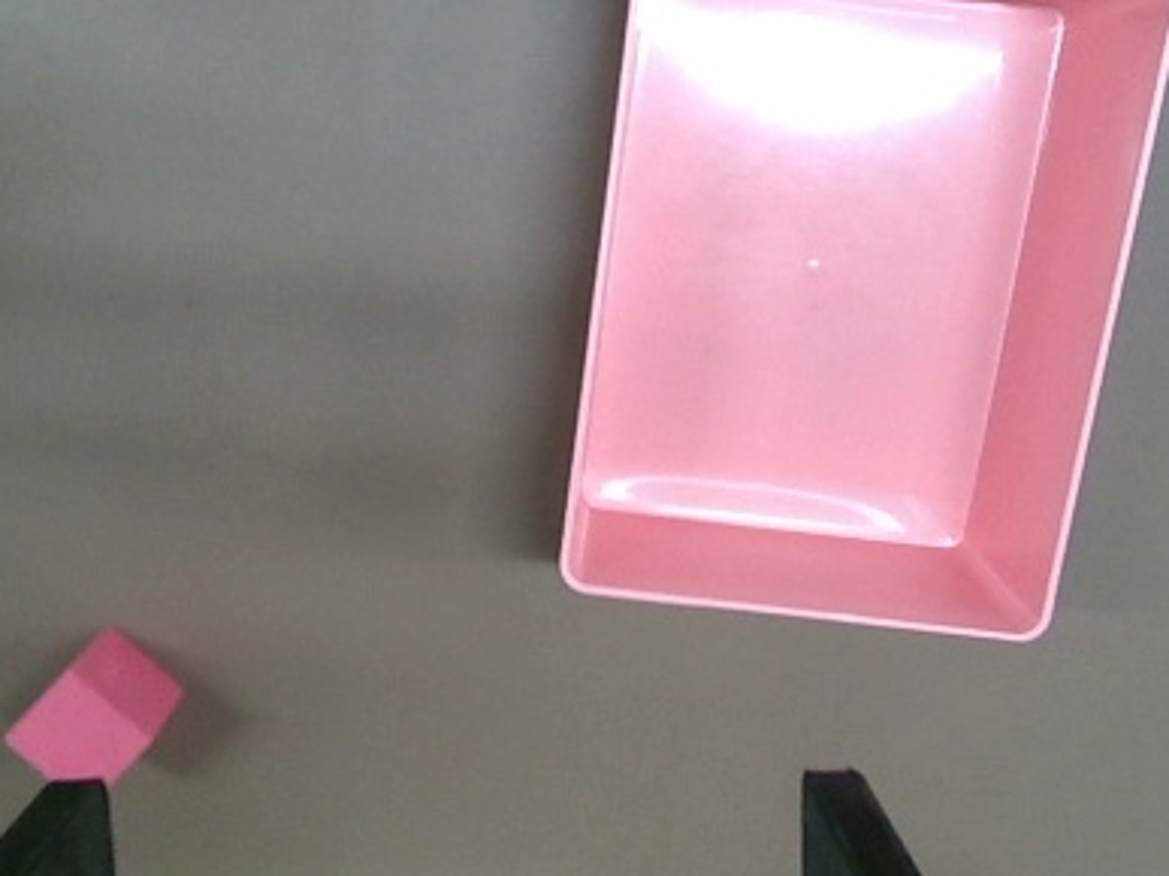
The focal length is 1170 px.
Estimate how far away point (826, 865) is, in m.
0.135
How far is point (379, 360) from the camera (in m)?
0.653
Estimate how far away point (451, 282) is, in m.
0.642
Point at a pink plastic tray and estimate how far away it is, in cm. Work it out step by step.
Position in the image: (886, 131)
Edge pixels: (603, 243), (1113, 307)
Apparent size = √((1113 − 603)² + (307 − 243)²) = 514 px
Actual size ≈ 25.4 cm
Distance = focal length × actual size / apparent size = 1170 × 25.4 / 514 = 57.8 cm
